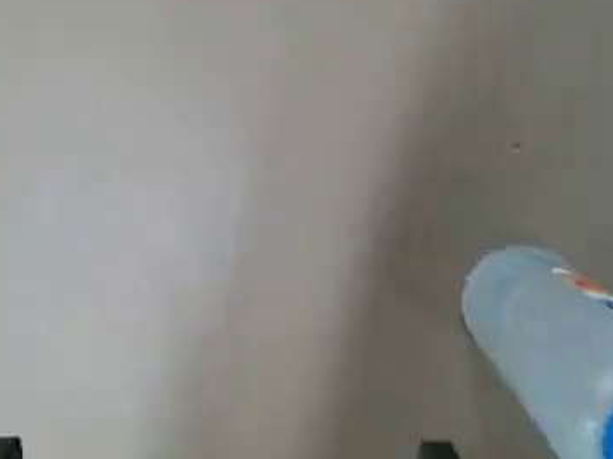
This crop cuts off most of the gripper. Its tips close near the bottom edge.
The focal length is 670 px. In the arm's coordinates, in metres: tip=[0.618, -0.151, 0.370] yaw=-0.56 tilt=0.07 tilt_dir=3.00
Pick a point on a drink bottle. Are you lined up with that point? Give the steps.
Drink bottle: at (579, 371)
Going straight down, the gripper lands at: (286, 226)
Offset right in the image ≈ 0.150 m
Offset up in the image ≈ -0.044 m
Image right, in the arm's axes = (cos(yaw), sin(yaw)) = (cos(-0.56), sin(-0.56)) = (0.847, -0.531)
Image up, in the arm's axes = (-sin(yaw), cos(yaw)) = (0.531, 0.847)
Move = offset right × image right + offset up × image up = 0.150 × (0.847, -0.531) + (-0.044) × (0.531, 0.847) = (0.104, -0.117) m
Goal = tip + move = (0.618, -0.151) + (0.104, -0.117) = (0.722, -0.268) m
Length of the move = √(0.104² + (-0.117)²) = 0.157 m
Lined up (within 0.02 m)? 0.157 ≥ 0.02, so no
